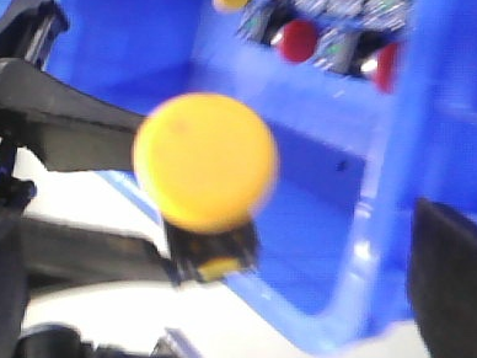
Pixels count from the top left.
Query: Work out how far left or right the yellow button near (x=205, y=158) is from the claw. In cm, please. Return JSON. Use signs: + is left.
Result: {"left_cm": 0.2}
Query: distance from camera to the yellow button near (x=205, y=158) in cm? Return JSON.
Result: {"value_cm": 14.9}
